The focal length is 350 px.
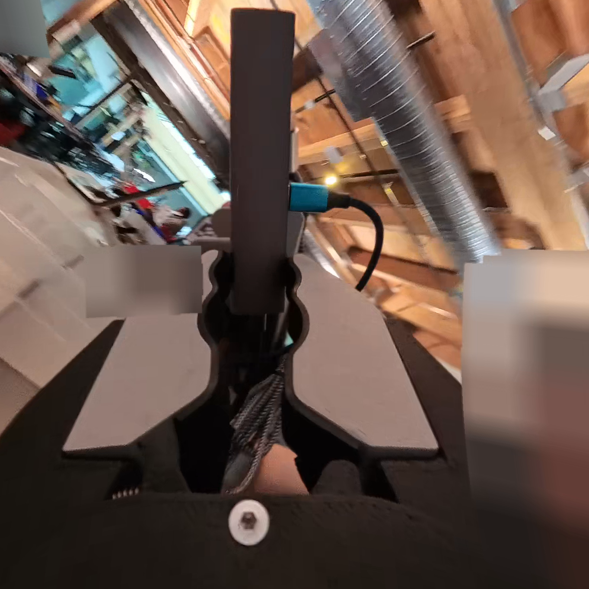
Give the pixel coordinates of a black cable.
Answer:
[309, 198]

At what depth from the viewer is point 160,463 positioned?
60mm

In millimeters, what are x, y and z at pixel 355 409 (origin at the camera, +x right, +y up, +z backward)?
(12, -23, -72)

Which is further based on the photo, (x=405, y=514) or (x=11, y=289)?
(x=11, y=289)

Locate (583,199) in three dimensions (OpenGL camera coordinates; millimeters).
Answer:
(2062, 697, -2725)

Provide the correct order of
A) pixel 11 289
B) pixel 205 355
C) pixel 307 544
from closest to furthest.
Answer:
pixel 307 544, pixel 205 355, pixel 11 289

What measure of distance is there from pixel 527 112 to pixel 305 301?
2.83 m

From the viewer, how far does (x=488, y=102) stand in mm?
2300

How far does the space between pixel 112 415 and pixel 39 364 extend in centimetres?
32.8

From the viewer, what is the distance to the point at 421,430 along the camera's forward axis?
0.230 ft

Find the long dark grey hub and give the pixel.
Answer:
(260, 153)

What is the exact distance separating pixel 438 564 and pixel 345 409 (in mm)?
27

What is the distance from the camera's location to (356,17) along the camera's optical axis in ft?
7.12

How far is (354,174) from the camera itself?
4.93 meters

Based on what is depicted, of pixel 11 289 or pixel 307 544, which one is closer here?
pixel 307 544

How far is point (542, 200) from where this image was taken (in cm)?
263.5

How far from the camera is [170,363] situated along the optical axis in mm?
78

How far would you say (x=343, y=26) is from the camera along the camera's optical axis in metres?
2.24

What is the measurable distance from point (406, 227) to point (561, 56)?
83.49 inches
